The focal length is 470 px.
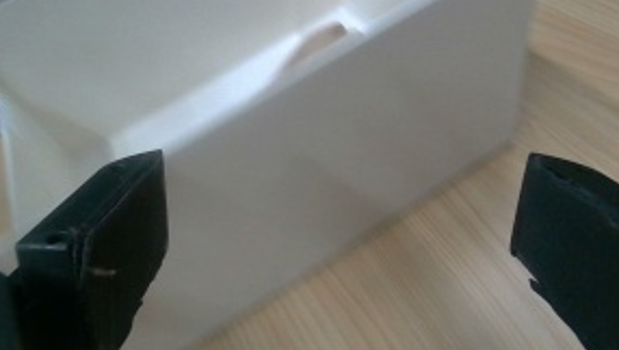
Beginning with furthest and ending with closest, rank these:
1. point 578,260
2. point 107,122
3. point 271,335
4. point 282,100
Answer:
point 107,122
point 271,335
point 282,100
point 578,260

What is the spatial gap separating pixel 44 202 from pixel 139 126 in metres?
0.134

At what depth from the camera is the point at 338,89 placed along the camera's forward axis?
0.632ft

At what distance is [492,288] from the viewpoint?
257mm

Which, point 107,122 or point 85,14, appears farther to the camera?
point 107,122

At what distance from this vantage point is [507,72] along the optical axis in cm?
24.7

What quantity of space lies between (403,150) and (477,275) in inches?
3.26

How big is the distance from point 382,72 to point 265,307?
158 millimetres

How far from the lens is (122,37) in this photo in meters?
0.345

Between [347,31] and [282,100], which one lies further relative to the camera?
[347,31]

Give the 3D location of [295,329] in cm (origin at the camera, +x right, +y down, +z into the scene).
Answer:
(-0.8, 8.8, 27.0)

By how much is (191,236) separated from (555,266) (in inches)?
6.11

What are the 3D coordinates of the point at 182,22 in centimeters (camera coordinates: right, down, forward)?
(-9.9, -12.0, 36.2)

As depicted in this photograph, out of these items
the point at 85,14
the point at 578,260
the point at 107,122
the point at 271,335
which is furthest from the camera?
the point at 107,122

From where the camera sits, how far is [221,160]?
0.613ft

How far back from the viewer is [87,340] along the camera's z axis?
0.056 meters

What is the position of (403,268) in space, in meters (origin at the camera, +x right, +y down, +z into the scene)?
(0.054, 0.054, 0.275)

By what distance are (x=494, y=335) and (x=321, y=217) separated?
0.106 meters

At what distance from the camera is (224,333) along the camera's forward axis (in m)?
0.277

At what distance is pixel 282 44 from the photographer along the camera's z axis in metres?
0.416

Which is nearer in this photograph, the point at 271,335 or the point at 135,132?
the point at 271,335

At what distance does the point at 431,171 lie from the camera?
0.276 m

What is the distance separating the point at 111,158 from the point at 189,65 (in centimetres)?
10.0
